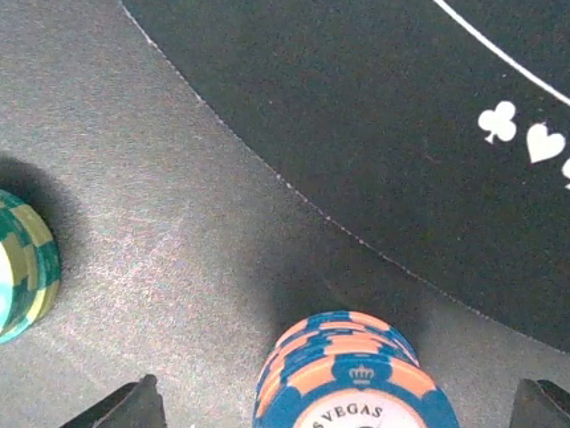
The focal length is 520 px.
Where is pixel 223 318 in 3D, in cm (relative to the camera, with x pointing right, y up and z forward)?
(-1.5, -2.6, 13.0)

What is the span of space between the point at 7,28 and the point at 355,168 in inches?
3.36

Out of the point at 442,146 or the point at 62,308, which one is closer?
the point at 442,146

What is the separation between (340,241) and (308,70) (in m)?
0.040

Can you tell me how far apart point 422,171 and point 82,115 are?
0.260ft

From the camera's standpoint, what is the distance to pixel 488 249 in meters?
0.116

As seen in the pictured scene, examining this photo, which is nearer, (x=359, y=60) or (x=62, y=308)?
(x=359, y=60)

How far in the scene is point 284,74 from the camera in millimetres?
115

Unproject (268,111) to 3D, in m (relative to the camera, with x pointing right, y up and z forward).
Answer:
(-0.004, 0.023, 0.117)

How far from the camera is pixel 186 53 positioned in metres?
0.117

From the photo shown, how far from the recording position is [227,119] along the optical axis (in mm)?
118

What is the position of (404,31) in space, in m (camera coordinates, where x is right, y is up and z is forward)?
(0.026, 0.039, 0.110)

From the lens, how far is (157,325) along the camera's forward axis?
13.2 centimetres

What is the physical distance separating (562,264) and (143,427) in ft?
0.312

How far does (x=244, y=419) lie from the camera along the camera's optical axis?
5.27 inches

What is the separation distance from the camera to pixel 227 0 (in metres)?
0.114

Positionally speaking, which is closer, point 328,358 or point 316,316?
point 328,358

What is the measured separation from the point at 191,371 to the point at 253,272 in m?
0.032

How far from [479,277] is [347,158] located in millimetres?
41

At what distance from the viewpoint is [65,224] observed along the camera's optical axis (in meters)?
0.130

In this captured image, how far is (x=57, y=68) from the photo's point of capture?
123mm
